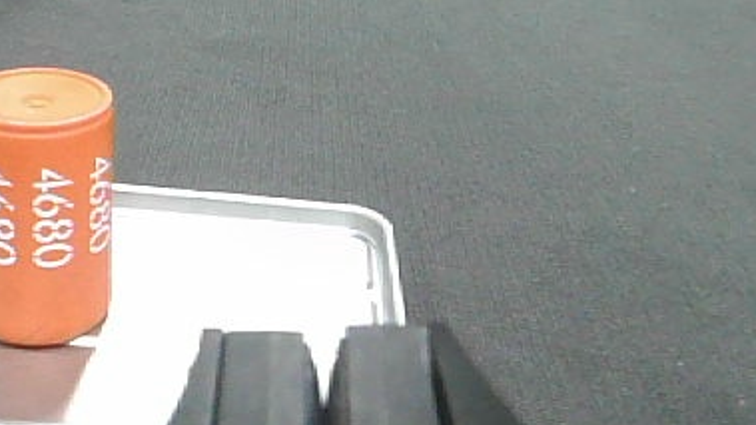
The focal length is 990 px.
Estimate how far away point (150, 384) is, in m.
0.308
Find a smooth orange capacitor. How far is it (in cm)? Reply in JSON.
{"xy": [36, 122], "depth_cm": 29.4}
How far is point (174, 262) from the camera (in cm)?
37.0
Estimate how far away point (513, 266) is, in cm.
39.7
